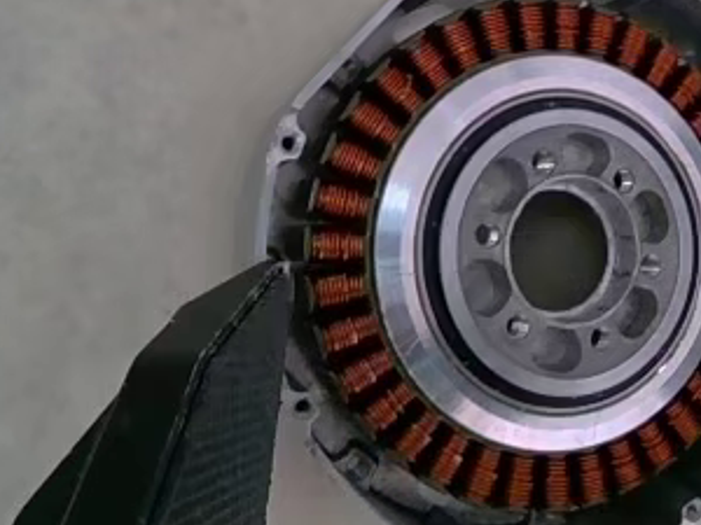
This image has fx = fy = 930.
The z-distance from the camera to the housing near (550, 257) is 14.6 centimetres.
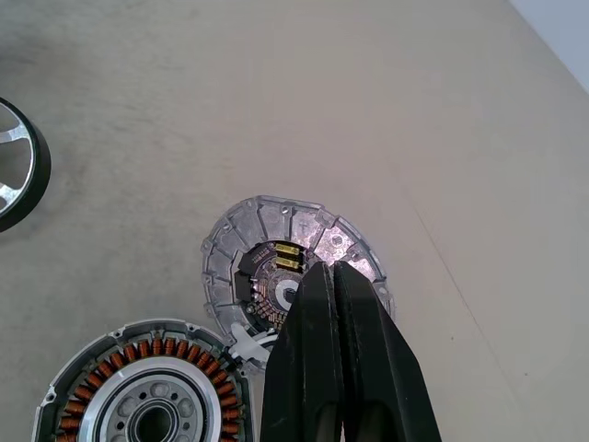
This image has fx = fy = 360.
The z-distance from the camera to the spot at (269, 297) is 13.7 centimetres.
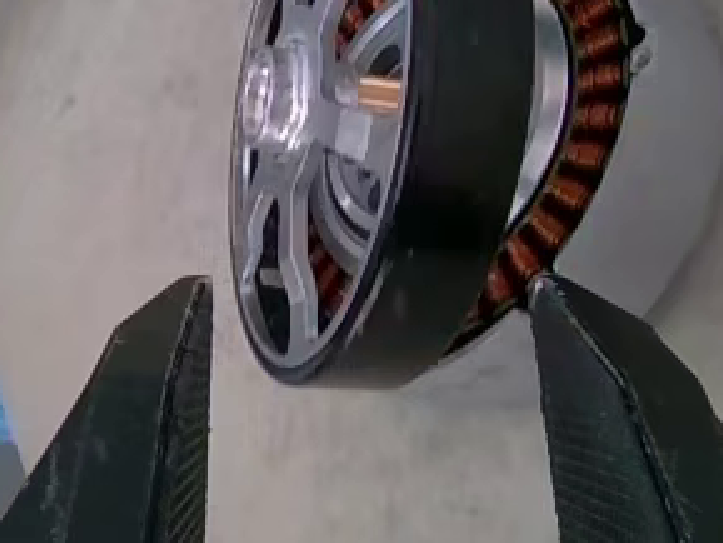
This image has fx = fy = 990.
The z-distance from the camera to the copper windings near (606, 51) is 14.1 centimetres.
